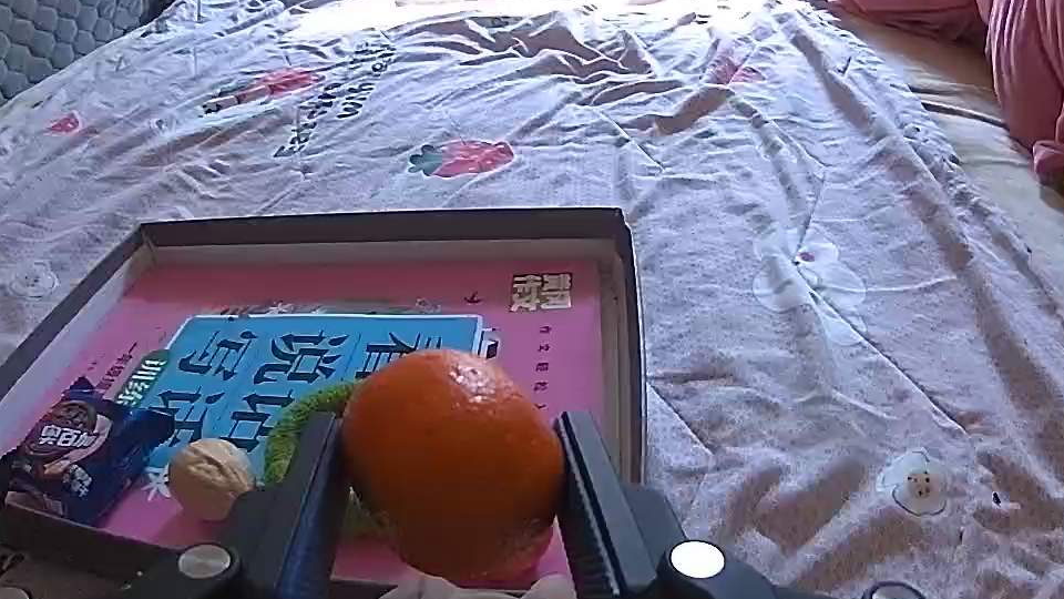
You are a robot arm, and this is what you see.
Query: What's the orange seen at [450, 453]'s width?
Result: 3.0 centimetres
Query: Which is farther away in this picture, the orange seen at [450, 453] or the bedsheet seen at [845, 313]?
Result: the bedsheet
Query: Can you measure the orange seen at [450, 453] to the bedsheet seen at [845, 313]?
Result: 28.3 centimetres
